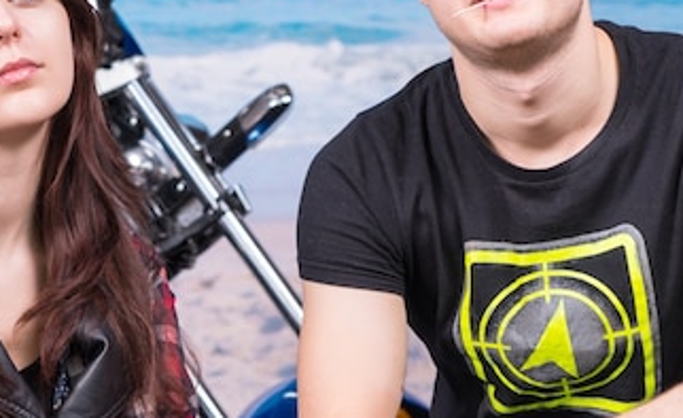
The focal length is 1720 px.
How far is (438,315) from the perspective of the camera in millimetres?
1971

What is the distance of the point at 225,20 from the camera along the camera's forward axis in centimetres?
1076

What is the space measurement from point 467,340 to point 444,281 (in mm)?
71

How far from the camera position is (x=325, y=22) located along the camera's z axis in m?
10.7

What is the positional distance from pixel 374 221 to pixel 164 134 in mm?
445

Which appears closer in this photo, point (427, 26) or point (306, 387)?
point (306, 387)

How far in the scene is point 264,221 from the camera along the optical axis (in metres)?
5.65

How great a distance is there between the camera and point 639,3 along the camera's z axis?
468 inches

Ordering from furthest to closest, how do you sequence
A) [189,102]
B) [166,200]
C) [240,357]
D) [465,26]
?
[189,102], [240,357], [166,200], [465,26]

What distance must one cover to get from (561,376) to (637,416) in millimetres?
219

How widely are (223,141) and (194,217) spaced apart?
0.37ft

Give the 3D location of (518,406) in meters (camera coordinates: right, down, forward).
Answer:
(0.20, 0.22, 1.96)

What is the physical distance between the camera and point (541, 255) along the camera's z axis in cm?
191

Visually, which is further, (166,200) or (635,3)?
(635,3)

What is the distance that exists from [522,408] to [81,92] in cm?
62

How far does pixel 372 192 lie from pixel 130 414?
0.37m

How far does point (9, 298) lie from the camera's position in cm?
189

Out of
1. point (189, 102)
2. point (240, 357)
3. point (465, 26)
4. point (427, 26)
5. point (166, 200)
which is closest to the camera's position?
point (465, 26)

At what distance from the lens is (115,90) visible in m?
2.27

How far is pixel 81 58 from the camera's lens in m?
1.97

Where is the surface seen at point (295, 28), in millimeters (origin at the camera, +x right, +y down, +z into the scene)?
(-283, -1126, 10695)

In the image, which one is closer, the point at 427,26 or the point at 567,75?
the point at 567,75

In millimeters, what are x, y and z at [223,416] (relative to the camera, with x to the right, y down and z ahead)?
(-152, 269, 2229)
